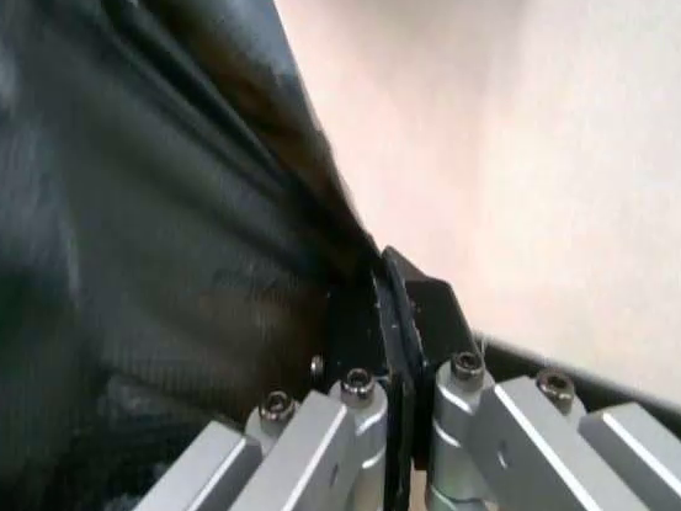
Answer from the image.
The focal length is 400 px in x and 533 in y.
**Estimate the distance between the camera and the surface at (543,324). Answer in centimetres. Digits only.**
48.9

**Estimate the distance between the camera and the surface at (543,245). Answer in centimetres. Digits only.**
45.0

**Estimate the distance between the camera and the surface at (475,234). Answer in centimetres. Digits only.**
47.3

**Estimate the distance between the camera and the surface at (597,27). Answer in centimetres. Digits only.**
35.5

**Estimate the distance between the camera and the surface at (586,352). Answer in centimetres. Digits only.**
48.4

